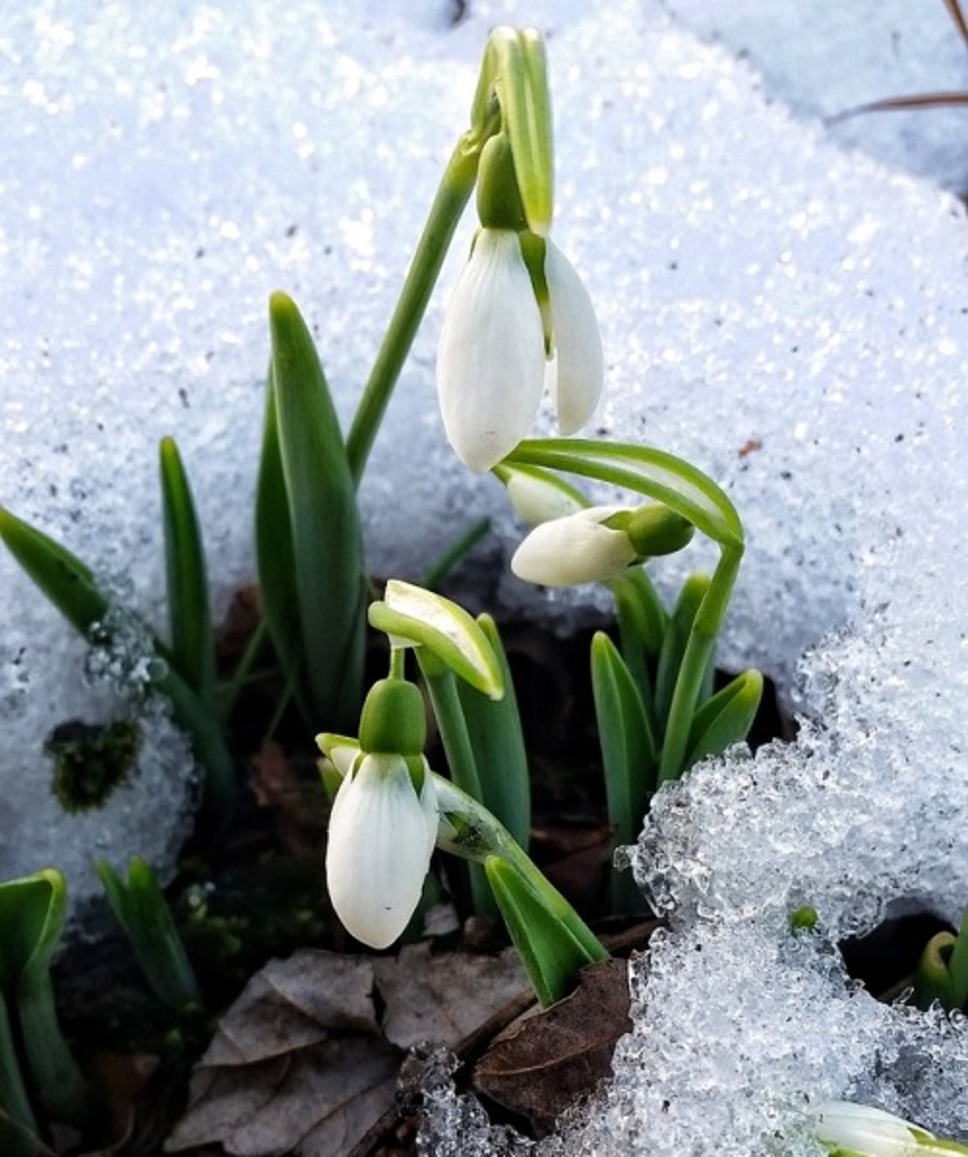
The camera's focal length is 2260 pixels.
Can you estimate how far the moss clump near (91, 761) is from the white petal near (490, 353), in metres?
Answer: around 0.090 m
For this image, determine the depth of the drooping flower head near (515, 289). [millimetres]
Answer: around 189 mm
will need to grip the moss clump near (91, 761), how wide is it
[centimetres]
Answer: around 1.0 cm
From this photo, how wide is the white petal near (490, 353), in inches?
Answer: around 0.3 in
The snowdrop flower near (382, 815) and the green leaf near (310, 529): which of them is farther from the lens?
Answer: the green leaf
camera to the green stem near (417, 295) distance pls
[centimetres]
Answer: around 21.9 cm
